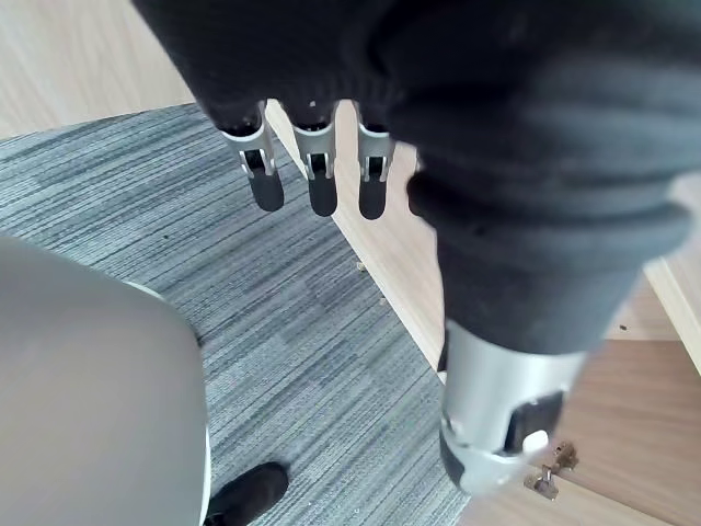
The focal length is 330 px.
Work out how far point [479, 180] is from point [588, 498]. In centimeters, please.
Straight line: 65.5 cm.

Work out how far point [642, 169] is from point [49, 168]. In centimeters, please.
Straight line: 69.8 cm.

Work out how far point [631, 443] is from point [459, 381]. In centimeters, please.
Straight line: 64.1 cm.

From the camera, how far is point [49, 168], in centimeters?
Looks like 50.1 cm.

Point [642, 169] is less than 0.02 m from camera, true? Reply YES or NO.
NO

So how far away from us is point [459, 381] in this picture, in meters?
It's about 0.066 m away.

